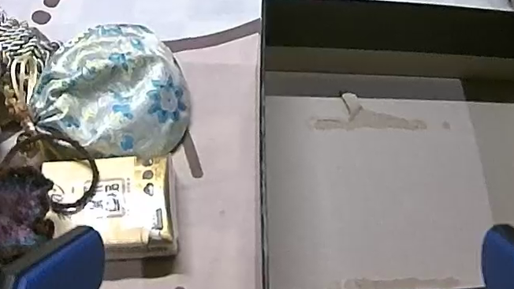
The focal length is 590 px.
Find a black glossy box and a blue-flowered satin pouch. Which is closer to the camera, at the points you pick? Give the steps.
Black glossy box: pixel (414, 127), depth ≈ 37.7 cm
Blue-flowered satin pouch: pixel (112, 91), depth ≈ 33.6 cm
Compare the depths: 33.6 < 37.7
Closer to the camera: blue-flowered satin pouch
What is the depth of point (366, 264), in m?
0.32
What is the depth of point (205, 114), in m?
0.37
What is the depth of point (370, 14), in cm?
35.3
